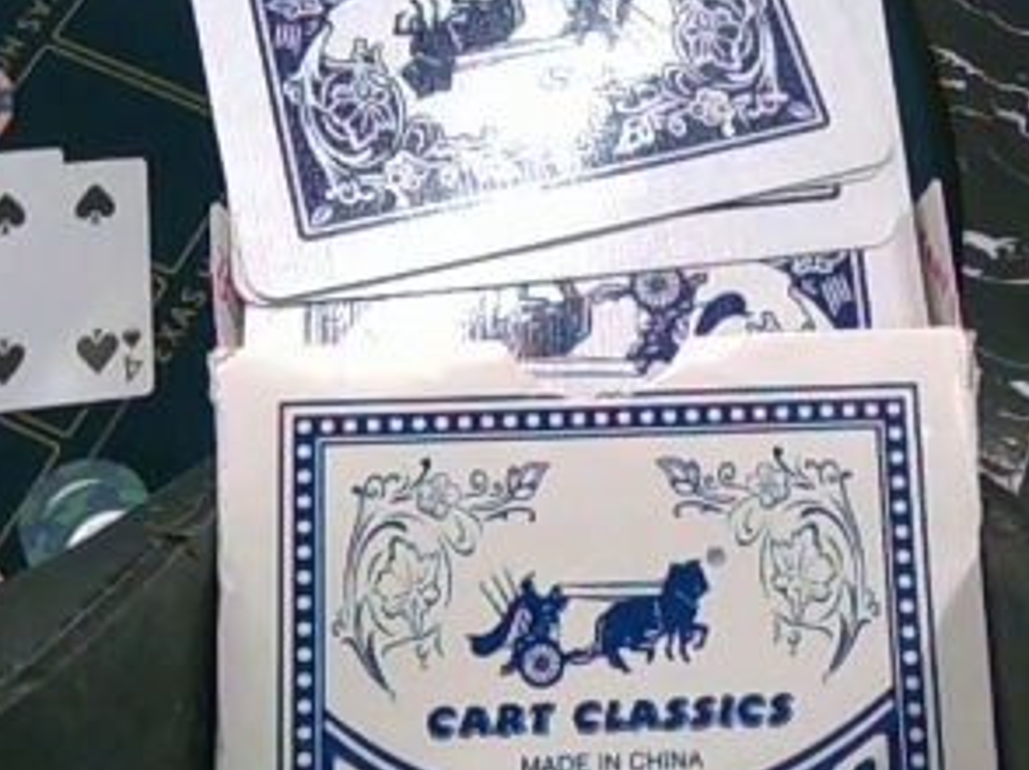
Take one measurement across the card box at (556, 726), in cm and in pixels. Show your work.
Physical size ≈ 6.3 cm
Edges: (218, 726), (995, 726)
Size in pixels = 995 − 218 = 777 px
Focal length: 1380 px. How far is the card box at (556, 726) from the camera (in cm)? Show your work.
Depth = focal length × physical size ÷ size in pixels = 1380 × 6.3 ÷ 777 = 11.2 cm
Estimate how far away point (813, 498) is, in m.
0.12
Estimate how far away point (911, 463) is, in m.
0.12
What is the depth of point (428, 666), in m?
0.11
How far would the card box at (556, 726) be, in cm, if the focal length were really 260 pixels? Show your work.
Depth = focal length × physical size ÷ size in pixels = 260 × 6.3 ÷ 777 = 2.1 cm
